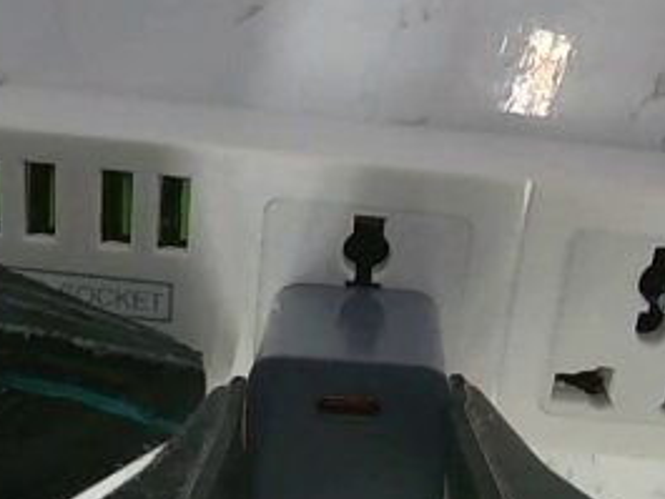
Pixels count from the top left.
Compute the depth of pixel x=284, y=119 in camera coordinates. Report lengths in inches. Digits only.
7

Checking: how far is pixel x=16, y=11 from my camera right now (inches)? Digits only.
7

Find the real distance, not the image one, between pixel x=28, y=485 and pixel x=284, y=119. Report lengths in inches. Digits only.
3

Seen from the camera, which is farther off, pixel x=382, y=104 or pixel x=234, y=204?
pixel x=382, y=104

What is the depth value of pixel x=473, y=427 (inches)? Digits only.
5

